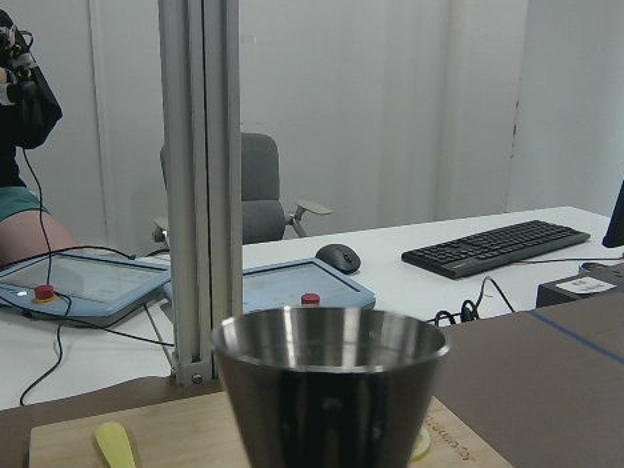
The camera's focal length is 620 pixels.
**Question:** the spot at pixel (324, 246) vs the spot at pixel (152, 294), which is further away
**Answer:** spot at pixel (324, 246)

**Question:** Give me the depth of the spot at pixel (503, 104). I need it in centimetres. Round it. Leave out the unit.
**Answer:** 232

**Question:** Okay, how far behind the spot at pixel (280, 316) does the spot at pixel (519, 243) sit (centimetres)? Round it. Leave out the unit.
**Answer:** 116

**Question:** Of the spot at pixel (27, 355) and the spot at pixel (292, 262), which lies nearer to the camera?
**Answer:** spot at pixel (27, 355)

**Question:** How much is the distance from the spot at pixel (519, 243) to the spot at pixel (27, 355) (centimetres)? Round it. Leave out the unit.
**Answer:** 97

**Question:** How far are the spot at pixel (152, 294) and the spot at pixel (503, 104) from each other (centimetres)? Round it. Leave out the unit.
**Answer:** 172

